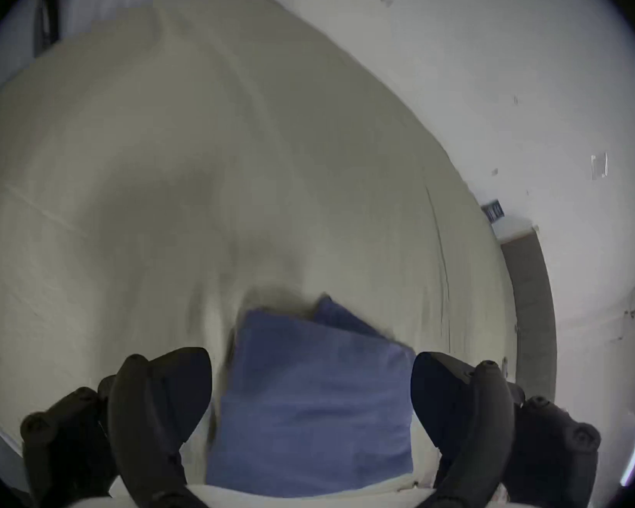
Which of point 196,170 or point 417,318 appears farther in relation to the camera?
point 417,318

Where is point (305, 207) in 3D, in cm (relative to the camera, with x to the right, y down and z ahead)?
(-1.2, -4.9, 22.5)

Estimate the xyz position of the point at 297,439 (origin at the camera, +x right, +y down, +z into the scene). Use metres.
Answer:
(-0.017, 0.165, 0.148)

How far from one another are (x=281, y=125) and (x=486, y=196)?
1.331 m

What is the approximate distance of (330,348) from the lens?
0.633ft

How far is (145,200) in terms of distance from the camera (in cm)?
13.2

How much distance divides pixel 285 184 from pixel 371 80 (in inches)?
24.22

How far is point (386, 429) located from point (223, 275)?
26.7 cm

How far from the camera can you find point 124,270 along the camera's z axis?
4.38 inches

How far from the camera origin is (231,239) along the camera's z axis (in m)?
0.170

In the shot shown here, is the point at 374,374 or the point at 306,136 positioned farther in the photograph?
the point at 306,136

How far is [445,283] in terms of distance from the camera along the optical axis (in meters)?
0.389

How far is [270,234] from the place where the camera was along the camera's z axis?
192 millimetres

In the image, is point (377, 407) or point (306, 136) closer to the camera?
point (377, 407)

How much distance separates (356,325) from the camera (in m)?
0.224

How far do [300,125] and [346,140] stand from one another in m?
0.084

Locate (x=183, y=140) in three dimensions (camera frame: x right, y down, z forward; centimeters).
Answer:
(-12.2, -10.4, 15.9)

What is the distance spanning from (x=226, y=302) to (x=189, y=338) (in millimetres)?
40

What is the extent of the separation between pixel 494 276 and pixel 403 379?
88.8 cm

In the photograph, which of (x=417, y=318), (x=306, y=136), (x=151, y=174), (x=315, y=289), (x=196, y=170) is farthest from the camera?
(x=417, y=318)

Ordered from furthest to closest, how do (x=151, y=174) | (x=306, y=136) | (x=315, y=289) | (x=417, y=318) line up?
(x=417, y=318)
(x=306, y=136)
(x=315, y=289)
(x=151, y=174)

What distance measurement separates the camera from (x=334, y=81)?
1.199ft

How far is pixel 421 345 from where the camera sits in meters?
0.293
